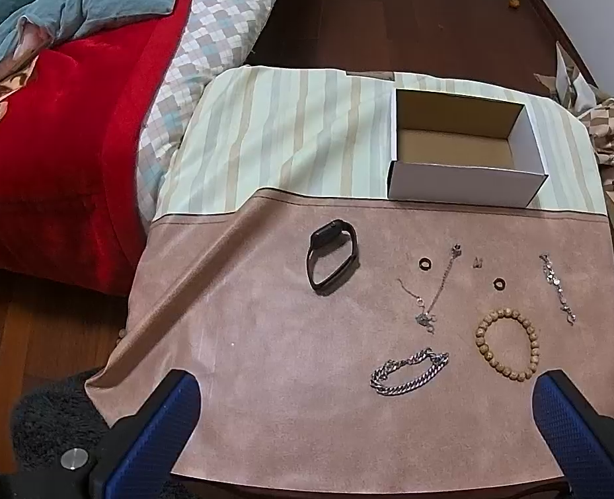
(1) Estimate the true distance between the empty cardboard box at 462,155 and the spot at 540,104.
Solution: Approx. 18.5 cm.
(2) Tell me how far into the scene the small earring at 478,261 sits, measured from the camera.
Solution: Approx. 41.8 cm.
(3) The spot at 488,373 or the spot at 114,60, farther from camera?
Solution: The spot at 114,60.
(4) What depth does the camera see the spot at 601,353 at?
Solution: Approx. 35.5 cm.
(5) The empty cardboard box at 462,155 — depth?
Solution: Approx. 48.7 cm.
